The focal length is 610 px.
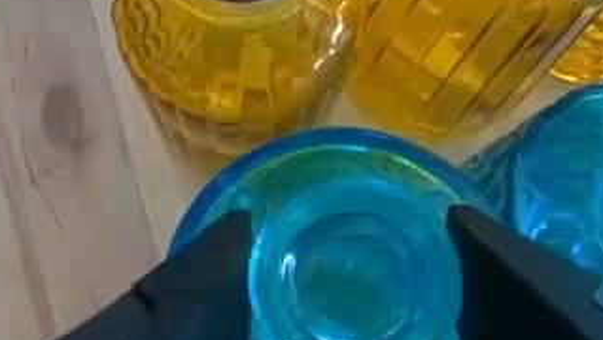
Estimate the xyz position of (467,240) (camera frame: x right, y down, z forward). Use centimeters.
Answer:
(2.5, 1.0, 9.3)

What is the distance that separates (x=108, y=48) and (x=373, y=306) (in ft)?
0.580

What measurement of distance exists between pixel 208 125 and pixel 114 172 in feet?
0.391

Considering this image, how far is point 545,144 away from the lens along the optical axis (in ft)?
0.443

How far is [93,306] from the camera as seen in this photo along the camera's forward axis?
23.8cm

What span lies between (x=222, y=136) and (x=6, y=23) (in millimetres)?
163

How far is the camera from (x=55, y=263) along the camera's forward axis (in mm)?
240

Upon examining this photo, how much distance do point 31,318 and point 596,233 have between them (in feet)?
0.655

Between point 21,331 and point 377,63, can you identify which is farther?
point 21,331

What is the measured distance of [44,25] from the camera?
0.261 m

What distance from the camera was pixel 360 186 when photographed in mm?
111

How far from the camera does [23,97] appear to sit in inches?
9.96

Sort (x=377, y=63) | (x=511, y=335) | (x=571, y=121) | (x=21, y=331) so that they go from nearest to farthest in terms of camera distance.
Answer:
(x=511, y=335), (x=571, y=121), (x=377, y=63), (x=21, y=331)

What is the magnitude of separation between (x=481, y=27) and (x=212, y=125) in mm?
68

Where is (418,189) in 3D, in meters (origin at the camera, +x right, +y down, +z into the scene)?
(0.021, 0.003, 0.113)

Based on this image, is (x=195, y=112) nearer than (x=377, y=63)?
Yes

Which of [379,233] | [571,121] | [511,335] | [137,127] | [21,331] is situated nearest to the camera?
[511,335]

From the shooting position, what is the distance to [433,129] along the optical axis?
0.198 meters

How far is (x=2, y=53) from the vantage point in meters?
0.256

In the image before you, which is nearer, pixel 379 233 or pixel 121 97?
pixel 379 233

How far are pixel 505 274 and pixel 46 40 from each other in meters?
0.234

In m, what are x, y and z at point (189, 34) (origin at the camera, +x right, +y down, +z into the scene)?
(-0.023, -0.028, 0.125)

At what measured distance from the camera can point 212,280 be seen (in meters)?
0.078
